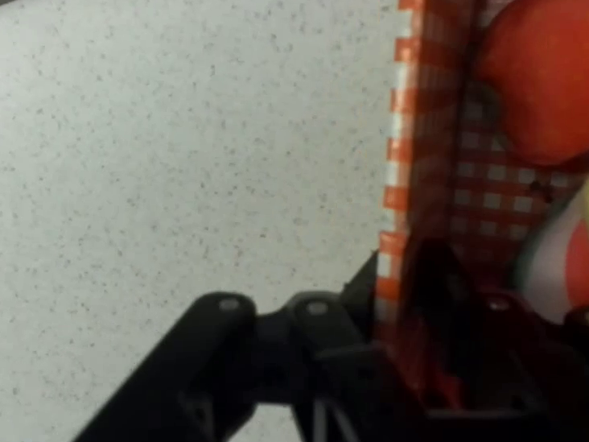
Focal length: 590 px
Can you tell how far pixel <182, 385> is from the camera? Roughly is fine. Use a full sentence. The camera sees pixel <182, 385> at a depth of 99 mm.
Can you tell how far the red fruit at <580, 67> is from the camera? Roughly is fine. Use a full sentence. The camera sees the red fruit at <580, 67> at a depth of 165 mm.
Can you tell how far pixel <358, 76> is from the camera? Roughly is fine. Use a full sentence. The camera sees pixel <358, 76> at a depth of 224 mm.
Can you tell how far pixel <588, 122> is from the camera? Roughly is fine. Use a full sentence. The camera sees pixel <588, 122> at a depth of 172 mm.
